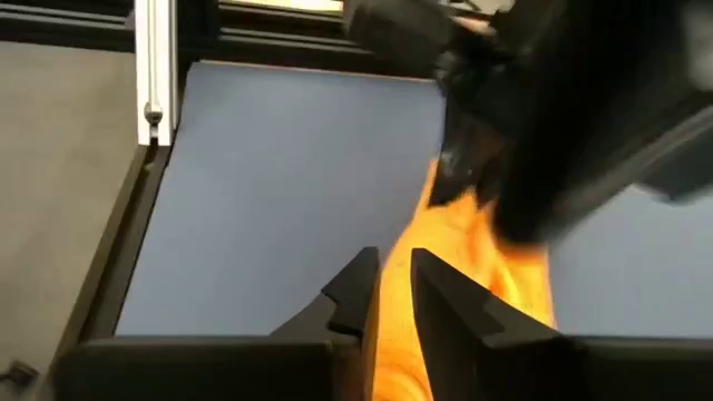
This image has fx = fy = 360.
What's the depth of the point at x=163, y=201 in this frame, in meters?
0.20 m
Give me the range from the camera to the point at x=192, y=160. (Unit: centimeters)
23 cm
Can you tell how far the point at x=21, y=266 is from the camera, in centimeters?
17 cm
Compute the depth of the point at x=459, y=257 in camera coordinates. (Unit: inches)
7 in
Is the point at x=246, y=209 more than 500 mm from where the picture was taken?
Nope
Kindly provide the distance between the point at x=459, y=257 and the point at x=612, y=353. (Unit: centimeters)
14 cm
